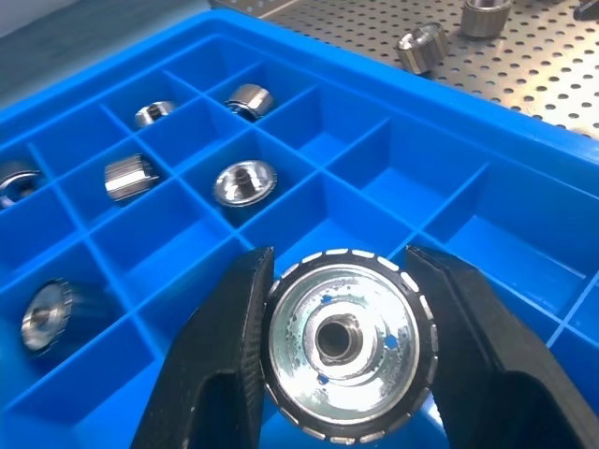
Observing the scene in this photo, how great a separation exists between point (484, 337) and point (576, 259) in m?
0.13

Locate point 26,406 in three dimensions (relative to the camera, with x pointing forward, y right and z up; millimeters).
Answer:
(136, -103, -68)

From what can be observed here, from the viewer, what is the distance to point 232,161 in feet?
0.69

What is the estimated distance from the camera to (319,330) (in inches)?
3.32

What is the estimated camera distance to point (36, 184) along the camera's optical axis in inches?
9.02

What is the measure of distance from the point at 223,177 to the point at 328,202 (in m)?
0.06

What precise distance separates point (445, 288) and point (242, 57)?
0.24 metres

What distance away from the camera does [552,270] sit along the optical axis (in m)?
0.16

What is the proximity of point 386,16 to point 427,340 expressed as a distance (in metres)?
0.37

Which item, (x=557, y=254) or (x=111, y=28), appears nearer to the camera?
(x=557, y=254)

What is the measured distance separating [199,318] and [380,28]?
0.36m

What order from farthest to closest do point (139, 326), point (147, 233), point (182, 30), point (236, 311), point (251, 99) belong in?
point (182, 30)
point (251, 99)
point (147, 233)
point (139, 326)
point (236, 311)

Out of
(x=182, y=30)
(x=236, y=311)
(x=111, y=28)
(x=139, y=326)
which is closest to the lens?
(x=236, y=311)

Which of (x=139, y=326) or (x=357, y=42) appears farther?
(x=357, y=42)

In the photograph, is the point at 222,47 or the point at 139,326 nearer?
the point at 139,326

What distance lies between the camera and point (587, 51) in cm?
27.3

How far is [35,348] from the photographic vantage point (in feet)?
0.53

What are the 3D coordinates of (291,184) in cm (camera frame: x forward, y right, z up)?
(20.5, -0.4, 2.4)

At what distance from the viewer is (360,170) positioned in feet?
0.65

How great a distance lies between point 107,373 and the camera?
0.496ft

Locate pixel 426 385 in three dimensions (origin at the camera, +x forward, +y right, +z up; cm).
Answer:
(7.8, 2.8, -3.5)

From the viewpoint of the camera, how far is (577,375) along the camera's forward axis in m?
0.12

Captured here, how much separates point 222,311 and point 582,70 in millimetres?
316
